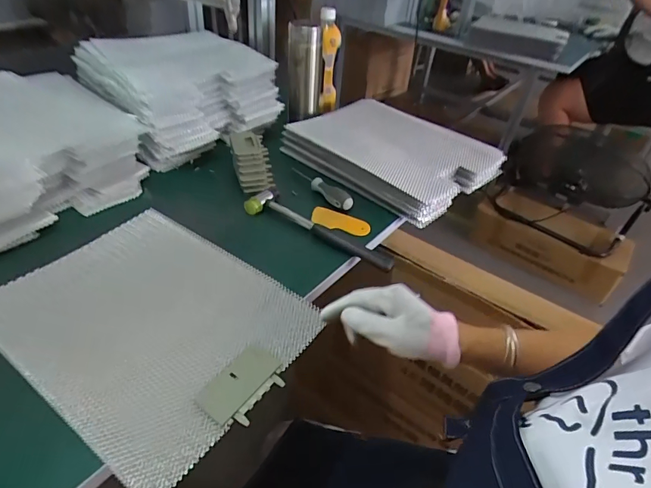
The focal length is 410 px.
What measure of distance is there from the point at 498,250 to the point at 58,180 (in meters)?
1.54

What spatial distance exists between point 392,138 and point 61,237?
0.63 meters

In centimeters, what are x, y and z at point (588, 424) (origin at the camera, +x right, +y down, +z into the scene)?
(15.4, 10.5, 23.8)

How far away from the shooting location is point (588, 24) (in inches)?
73.59

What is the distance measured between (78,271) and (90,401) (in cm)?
20.3

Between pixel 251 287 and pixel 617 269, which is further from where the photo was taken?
pixel 617 269

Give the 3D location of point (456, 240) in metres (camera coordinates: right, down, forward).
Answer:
(0.549, -0.014, 1.710)

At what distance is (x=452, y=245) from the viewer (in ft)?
5.56

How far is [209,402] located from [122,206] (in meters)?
0.37

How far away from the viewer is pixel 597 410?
242 millimetres

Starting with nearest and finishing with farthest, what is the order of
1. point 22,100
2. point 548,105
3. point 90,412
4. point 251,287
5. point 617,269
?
point 90,412, point 251,287, point 22,100, point 617,269, point 548,105

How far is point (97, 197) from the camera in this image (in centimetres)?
61.1

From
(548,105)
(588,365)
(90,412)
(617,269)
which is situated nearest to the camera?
(588,365)

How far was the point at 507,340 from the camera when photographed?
41.0cm

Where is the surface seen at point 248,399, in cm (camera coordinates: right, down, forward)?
(-7.5, 15.2, 40.1)

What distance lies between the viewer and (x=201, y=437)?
37.0cm

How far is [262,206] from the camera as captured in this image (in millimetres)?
636

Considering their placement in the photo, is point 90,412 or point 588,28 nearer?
point 90,412

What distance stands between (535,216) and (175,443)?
1.68 meters

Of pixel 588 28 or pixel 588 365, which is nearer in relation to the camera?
pixel 588 365

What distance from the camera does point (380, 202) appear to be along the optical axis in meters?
0.66

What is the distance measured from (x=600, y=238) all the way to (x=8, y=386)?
1.90 meters

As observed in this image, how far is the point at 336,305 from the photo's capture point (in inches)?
16.40
